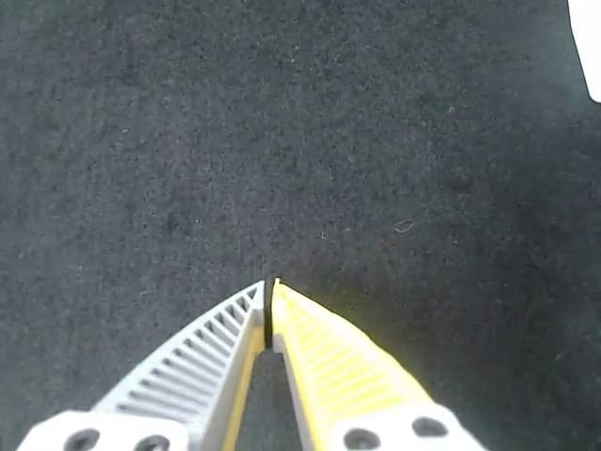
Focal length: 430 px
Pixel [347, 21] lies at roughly 18 cm from the camera.
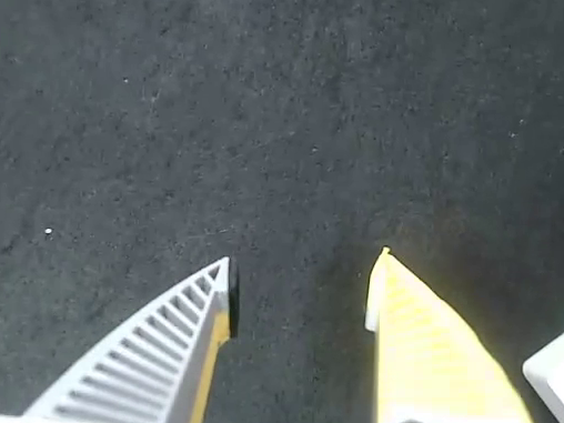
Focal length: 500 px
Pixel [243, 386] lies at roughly 17 cm from the camera.
